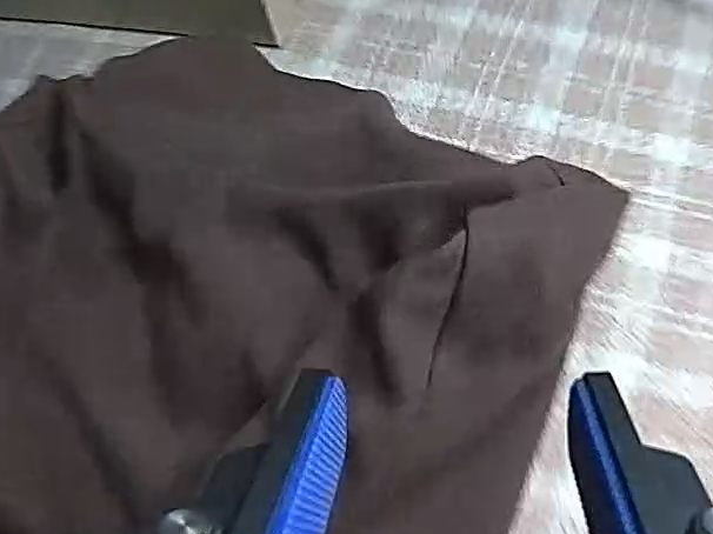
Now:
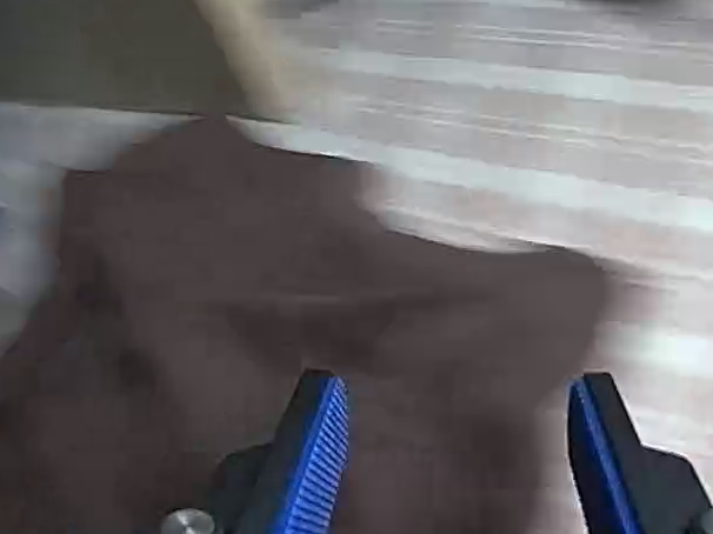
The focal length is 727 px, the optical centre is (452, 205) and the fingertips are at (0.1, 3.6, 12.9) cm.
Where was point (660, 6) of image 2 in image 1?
out of view
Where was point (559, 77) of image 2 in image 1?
[534, 27]
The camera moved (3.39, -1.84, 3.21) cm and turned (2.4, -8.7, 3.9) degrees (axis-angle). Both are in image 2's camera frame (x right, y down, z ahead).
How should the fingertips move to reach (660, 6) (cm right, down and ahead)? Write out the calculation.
Same point in image 1: out of view, so can't triangulate
Depth ≈ 23.4 cm
Right of the camera ≈ 7.1 cm
Down from the camera ≈ -6.8 cm
Offset = (right, down, depth) - fingertips = (7.1, -6.8, 23.4) - (0.1, 3.6, 12.9) = (7.0, -10.4, 10.5) cm
Between the fingers? no
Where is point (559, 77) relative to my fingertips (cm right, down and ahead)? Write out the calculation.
Same point in image 1: (534, 27)
Lens distortion: small
Corrected for the turn = (534, 27) rotated by (-2.4, 8.7, -3.9) degrees = (636, 45)
Shift in x = 636 - 559 = 77 px
Pixels from centre = 636 - 452 = 184 px
Depth = (focal length · move right - pixels from centre · move ahead) / shift = (727 · 3.39 - 184 · 3.21) / 77 = (2464.53 - 590.64) / 77 = 1873.89 / 77 = 24.3 cm
Right of the camera = (x - centre x) · depth / focal length = (559 - 452) · 24.3 / 727 = 3.6 cm
Down from the camera = (y - centre y) · depth / focal length = (77 - 205) · 24.3 / 727 = -4.3 cm
Offset = (right, down, depth) - fingertips = (3.6, -4.3, 24.3) - (0.1, 3.6, 12.9) = (3.5, -7.9, 11.4) cm
Between the fingers? no
